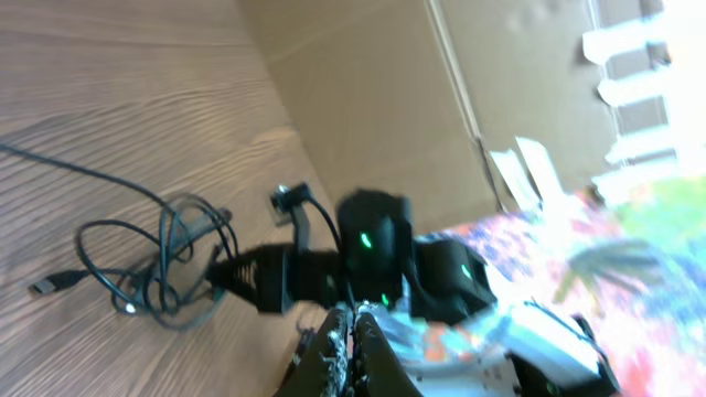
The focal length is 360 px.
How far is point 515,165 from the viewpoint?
35.62 inches

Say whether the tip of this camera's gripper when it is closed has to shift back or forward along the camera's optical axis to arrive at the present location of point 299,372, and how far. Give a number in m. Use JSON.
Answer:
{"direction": "back", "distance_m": 0.033}

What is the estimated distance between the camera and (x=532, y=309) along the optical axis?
0.40 meters

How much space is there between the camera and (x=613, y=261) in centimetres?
94.2

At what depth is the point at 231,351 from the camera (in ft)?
1.69

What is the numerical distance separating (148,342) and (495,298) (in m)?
0.39

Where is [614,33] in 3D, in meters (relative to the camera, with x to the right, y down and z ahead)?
(0.553, -0.351, 0.752)

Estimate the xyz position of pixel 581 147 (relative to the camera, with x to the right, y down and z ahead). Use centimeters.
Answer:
(54.5, -12.4, 85.3)

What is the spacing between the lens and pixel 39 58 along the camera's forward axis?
393 millimetres

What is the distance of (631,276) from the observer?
0.95 m

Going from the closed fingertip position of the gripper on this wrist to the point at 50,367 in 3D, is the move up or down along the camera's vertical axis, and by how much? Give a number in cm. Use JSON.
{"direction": "down", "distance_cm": 11.6}

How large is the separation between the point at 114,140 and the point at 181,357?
0.929 feet

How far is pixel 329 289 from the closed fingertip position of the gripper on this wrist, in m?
0.27

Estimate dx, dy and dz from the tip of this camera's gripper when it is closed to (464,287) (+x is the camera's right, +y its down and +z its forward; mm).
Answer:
(104, 48, 237)

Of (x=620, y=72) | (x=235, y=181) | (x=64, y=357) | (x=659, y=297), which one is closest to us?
(x=64, y=357)

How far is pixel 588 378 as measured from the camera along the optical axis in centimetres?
41.0

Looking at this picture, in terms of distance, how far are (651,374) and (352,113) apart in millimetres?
1167

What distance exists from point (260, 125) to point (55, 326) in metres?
0.56

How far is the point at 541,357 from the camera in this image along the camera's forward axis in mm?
412

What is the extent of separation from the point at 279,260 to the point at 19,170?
26.4cm

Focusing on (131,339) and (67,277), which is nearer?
(67,277)

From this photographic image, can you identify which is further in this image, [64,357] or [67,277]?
[67,277]

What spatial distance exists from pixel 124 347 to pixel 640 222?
3.588ft

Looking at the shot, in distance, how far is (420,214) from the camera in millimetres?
1007

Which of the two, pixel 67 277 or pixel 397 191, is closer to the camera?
pixel 67 277

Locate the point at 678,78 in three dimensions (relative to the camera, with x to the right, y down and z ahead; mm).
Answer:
(694, -257, 759)

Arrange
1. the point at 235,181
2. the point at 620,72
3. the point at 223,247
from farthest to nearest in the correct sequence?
1. the point at 620,72
2. the point at 235,181
3. the point at 223,247
